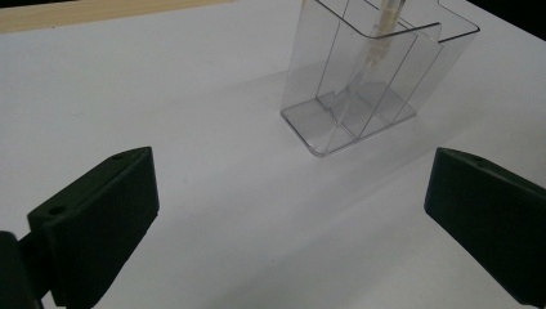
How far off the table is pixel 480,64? approximately 0.0 cm
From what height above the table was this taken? approximately 16.9 cm
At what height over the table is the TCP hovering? approximately 8.2 cm
